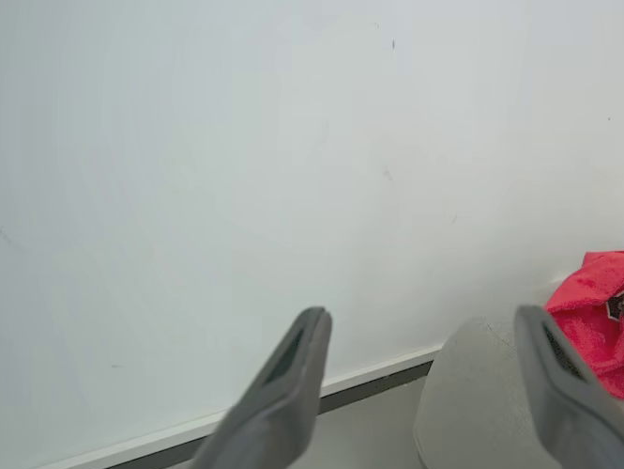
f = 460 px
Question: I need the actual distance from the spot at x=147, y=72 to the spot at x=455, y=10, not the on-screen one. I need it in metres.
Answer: 0.390

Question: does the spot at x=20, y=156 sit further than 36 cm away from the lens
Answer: yes

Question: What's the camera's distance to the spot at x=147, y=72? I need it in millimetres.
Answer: 495

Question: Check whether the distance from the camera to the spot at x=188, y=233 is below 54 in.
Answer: yes

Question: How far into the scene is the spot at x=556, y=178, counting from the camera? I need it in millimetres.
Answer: 854

